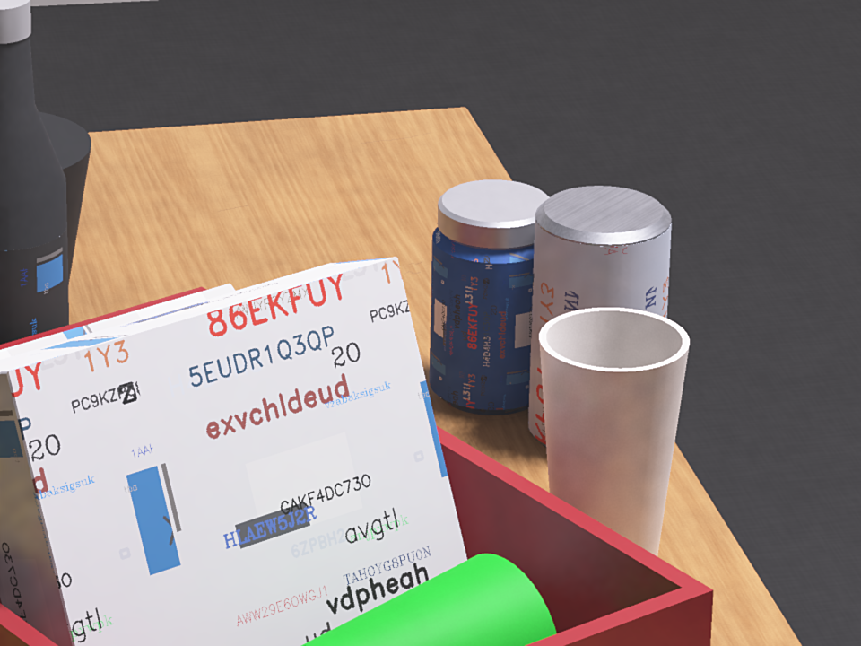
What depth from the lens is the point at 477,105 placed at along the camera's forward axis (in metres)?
4.342

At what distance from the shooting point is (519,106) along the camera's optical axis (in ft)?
14.244

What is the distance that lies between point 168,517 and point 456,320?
13.04 inches

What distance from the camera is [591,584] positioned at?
1.776 meters

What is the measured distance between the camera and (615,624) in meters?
1.693

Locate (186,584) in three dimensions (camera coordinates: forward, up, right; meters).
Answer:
(1.726, -0.111, -0.104)

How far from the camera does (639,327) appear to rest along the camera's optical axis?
188.1 cm

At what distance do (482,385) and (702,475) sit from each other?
5.098ft

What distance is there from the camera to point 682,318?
151.99 inches

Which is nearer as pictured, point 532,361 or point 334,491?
point 334,491

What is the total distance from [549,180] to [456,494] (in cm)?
232.9

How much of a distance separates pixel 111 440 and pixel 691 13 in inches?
116.50

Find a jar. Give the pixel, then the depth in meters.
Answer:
[483,296], 2.006 meters

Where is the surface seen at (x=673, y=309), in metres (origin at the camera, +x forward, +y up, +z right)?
(3.879, 0.013, 0.231)

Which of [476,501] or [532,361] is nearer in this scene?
[476,501]

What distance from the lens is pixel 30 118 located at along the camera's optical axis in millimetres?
1924

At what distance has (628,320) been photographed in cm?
188.2

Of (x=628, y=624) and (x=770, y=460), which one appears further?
(x=770, y=460)
